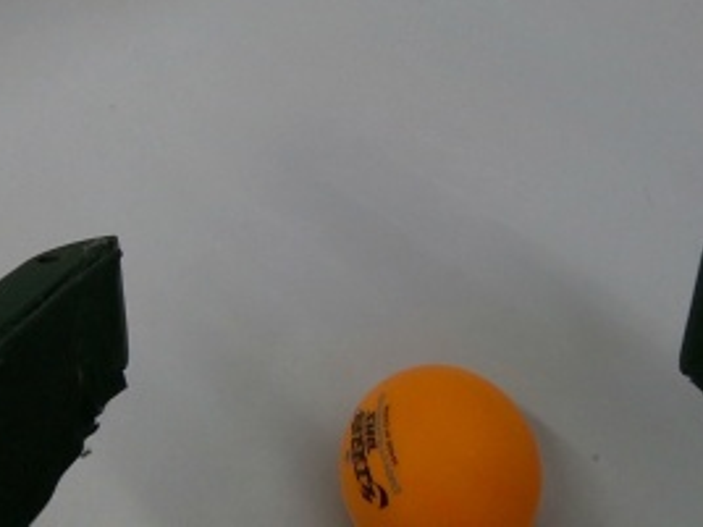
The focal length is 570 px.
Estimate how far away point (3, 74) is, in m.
0.22
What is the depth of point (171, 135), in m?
0.20
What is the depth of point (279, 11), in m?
0.24
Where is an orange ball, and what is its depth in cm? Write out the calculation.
Location: (441, 468)
Endpoints: (342, 445), (536, 445)
Size in the image = 536 - 342 = 194 px
Actual size ~ 3.7 cm
Distance = focal length * actual size / size in the image = 570 * 3.7 / 194 = 10.9 cm
